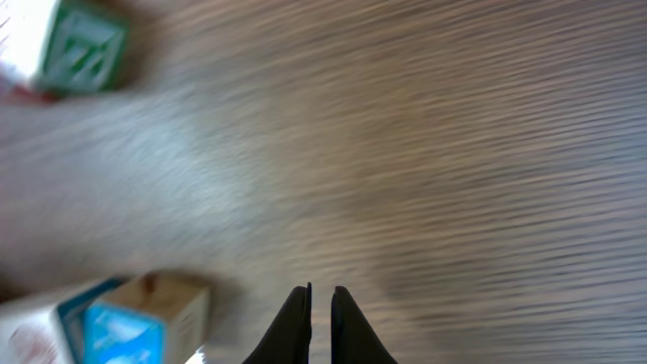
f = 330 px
Of the point at x=620, y=174 and the point at x=125, y=18, which one is farther from the camera? Return JSON. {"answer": "point at x=125, y=18"}
What's the depth to the cyan cube at x=124, y=326? Use m. Return JSON. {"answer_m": 0.110}
Does the point at x=420, y=311 lie beyond 0.31 meters of the camera? Return JSON. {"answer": false}
Work out how far the point at x=456, y=144 is from the camera's viewpoint. Use m. Return JSON. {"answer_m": 0.113}
Along the viewing direction, how far away is the point at x=35, y=328? Use m. Return JSON. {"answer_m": 0.119}
Estimate the camera's range to the point at x=194, y=146. Use m. Return JSON. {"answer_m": 0.132}
How far away does the point at x=262, y=203 sit from the point where this was shot? Use m. Return JSON. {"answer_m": 0.129}
